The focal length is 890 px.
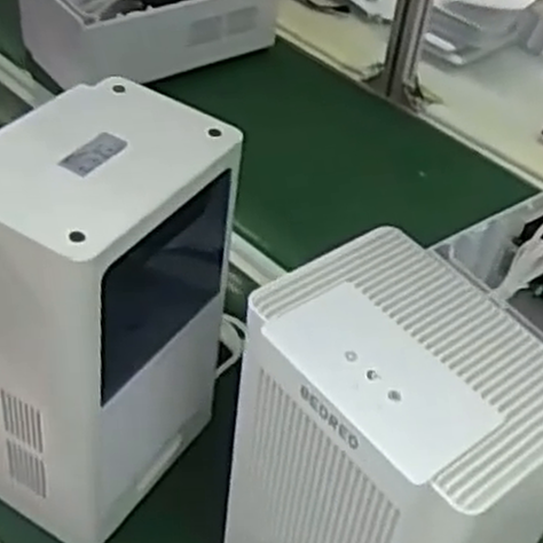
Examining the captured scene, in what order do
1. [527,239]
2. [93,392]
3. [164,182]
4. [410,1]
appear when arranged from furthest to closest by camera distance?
1. [410,1]
2. [527,239]
3. [93,392]
4. [164,182]

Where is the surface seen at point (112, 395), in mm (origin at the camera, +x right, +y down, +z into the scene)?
(-118, 92, 675)

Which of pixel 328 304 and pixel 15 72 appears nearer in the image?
pixel 328 304

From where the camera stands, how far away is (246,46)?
1.414 m

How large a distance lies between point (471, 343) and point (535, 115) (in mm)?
875

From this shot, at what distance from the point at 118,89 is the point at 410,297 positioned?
0.298 m

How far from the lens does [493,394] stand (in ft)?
1.713

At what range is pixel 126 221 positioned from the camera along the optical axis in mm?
590

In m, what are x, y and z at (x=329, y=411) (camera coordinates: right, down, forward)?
(0.033, 0.080, 0.515)

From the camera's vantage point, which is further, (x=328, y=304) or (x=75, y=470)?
(x=75, y=470)

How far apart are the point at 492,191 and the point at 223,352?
58.4cm

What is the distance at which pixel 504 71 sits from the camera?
1474 mm

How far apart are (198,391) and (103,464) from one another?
0.138m

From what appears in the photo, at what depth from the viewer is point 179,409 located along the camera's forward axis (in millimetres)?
822

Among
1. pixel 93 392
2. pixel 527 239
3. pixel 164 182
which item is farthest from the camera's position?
pixel 527 239

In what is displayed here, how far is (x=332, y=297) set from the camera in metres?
0.572

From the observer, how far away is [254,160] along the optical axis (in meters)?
1.573

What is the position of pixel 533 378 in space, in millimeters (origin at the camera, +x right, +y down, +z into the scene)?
(156, 63, 534)

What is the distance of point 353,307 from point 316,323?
2.8cm

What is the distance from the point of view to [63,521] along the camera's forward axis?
2.600ft

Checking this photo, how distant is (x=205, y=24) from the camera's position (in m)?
1.321

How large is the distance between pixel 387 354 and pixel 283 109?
1053 millimetres

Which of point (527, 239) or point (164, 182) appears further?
point (527, 239)
